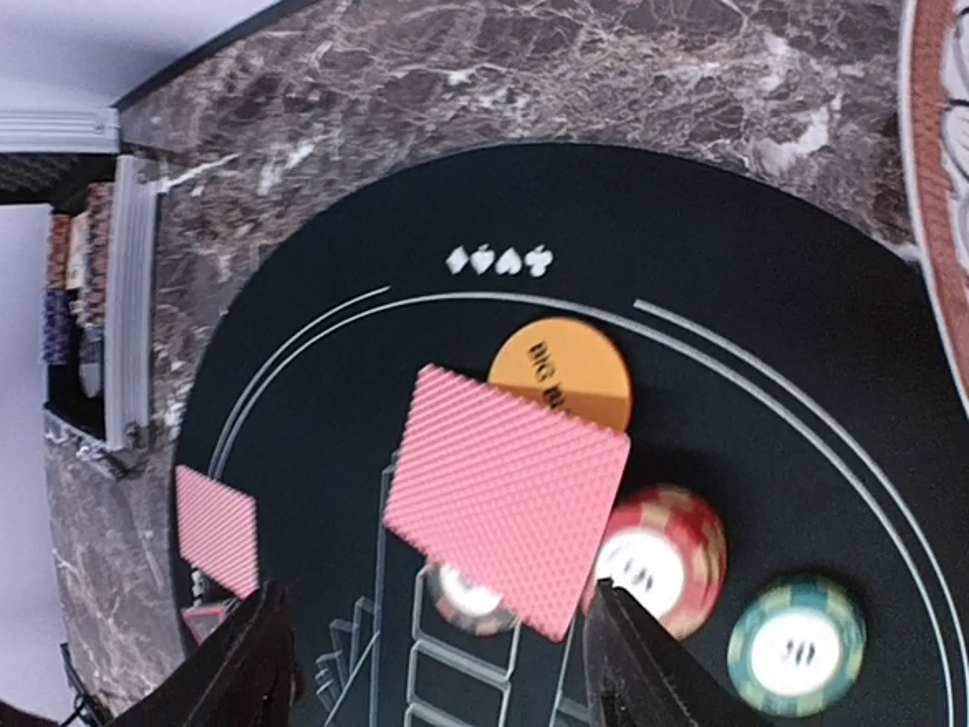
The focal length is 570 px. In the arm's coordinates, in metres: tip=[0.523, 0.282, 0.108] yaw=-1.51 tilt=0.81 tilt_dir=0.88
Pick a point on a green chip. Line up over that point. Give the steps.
Green chip: pixel (795, 648)
Where the gripper would land: (591, 528)
Error right in the image ≈ 0.061 m
Error up in the image ≈ -0.034 m
Image right, in the arm's axes = (cos(yaw), sin(yaw)) = (cos(-1.51), sin(-1.51)) = (0.061, -0.998)
Image up, in the arm's axes = (-sin(yaw), cos(yaw)) = (0.998, 0.061)
Move = error right × image right + error up × image up = 0.061 × (0.061, -0.998) + (-0.034) × (0.998, 0.061) = (-0.030, -0.063) m
New position = tip + move = (0.523, 0.282) + (-0.030, -0.063) = (0.493, 0.219) m
Distance to move = √((-0.030)² + (-0.063)²) = 0.070 m
Already lined up (within 0.02 m)? 0.070 ≥ 0.02, so no
